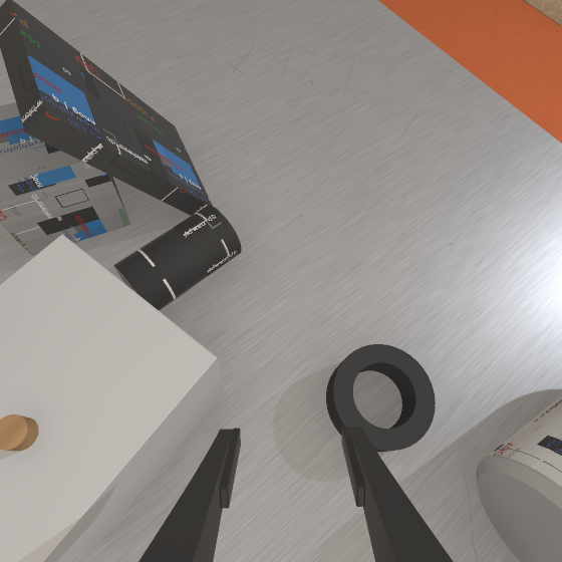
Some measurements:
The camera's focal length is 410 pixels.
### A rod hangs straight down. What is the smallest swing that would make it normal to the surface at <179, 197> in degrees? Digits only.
90

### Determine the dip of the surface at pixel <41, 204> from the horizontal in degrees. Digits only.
90

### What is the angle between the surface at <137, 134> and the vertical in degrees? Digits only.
33

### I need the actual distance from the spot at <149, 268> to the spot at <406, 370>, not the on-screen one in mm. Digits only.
141

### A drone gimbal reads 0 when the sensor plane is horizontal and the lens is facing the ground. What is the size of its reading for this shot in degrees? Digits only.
25

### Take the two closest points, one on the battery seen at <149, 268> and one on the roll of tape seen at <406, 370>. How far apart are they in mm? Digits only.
83

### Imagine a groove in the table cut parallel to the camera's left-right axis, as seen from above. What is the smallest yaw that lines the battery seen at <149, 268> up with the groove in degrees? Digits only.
42

